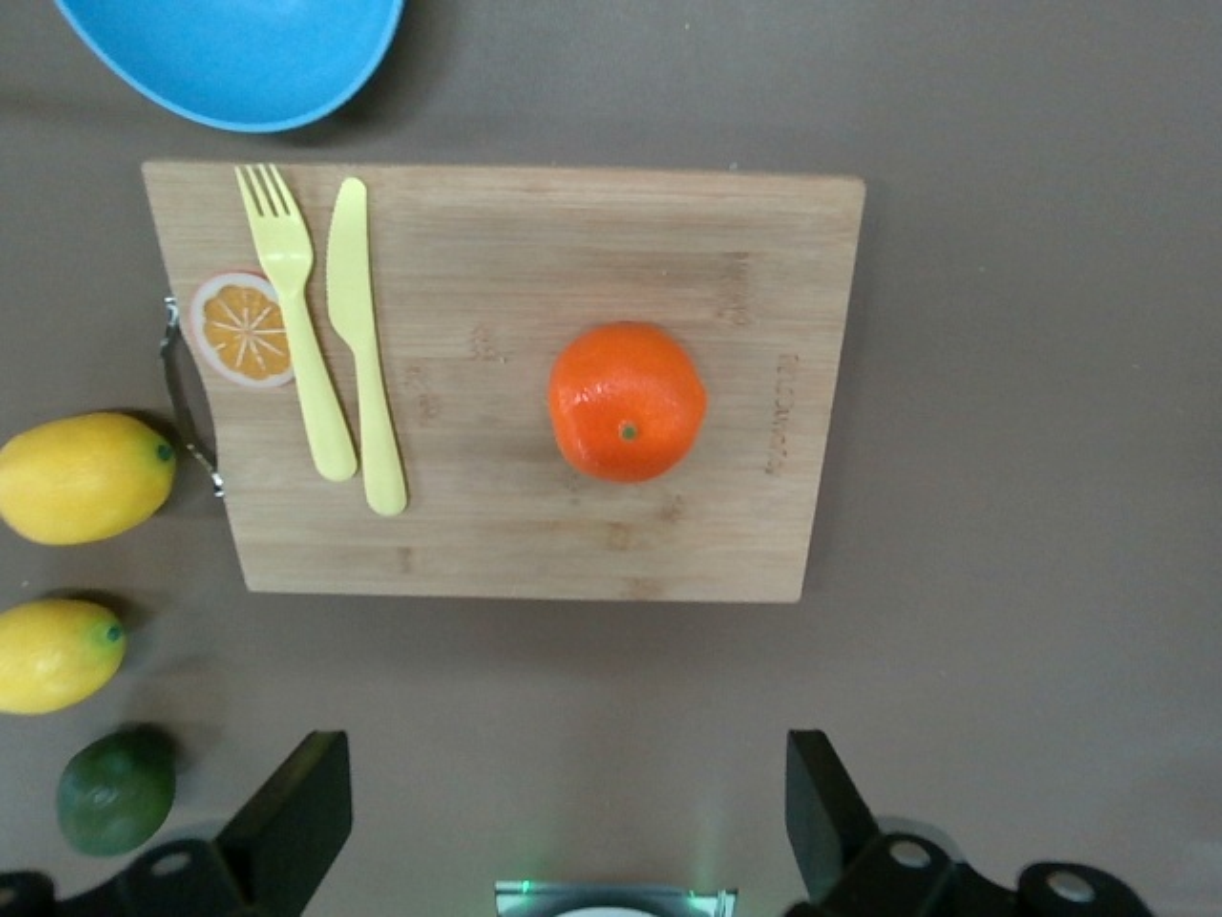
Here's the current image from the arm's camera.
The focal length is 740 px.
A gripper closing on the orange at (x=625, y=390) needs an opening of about three inches.
